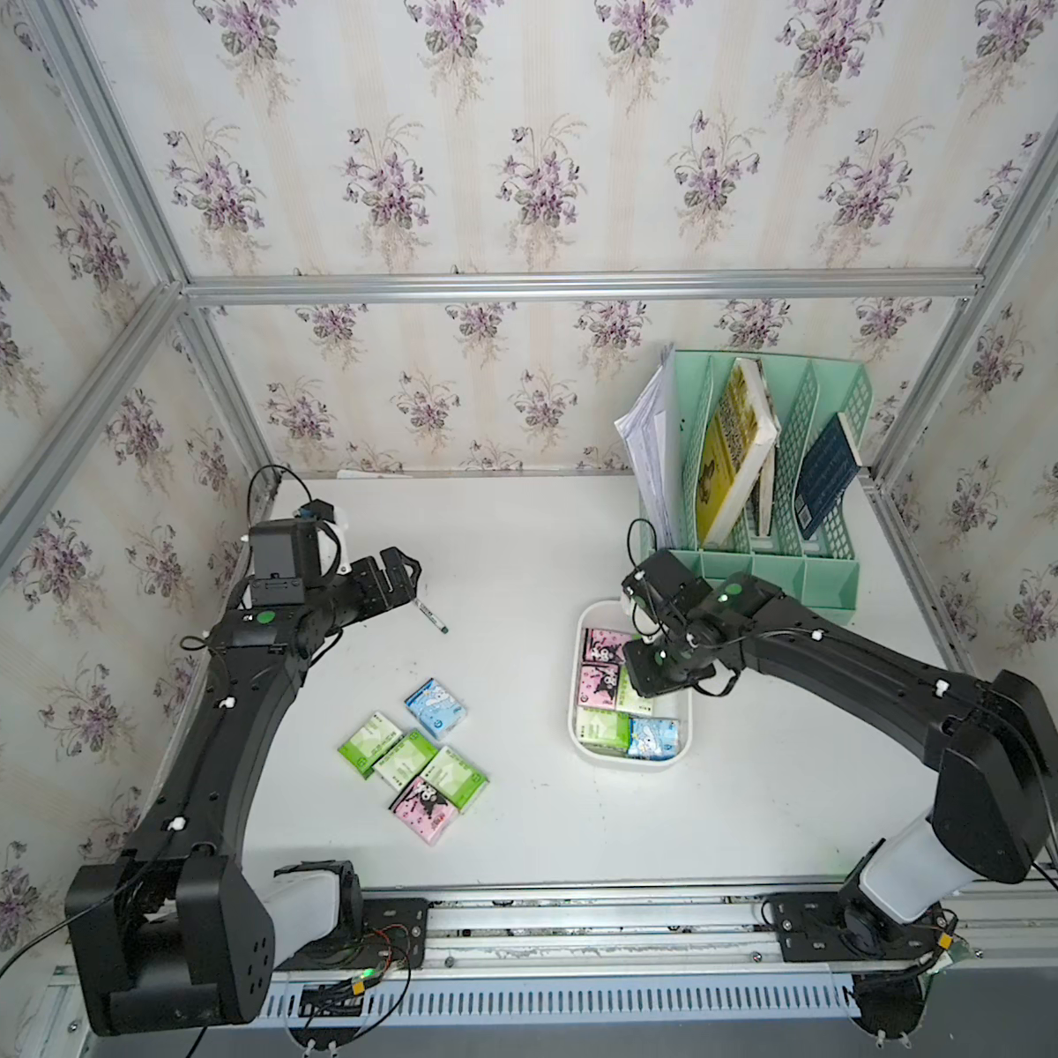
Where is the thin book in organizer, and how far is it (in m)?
(766, 494), 1.055 m
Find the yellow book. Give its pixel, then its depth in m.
(723, 493), 1.010 m
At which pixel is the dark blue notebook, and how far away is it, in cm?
(820, 485), 108.7 cm
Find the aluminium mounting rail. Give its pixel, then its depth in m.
(1008, 925), 0.770 m
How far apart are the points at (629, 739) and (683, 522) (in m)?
0.422
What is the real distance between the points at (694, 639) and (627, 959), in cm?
41.4
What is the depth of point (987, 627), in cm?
100.6
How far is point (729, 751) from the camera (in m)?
0.873
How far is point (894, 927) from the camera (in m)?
0.635
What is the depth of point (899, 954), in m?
0.732
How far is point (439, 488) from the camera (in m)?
1.237
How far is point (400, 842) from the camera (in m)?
0.815
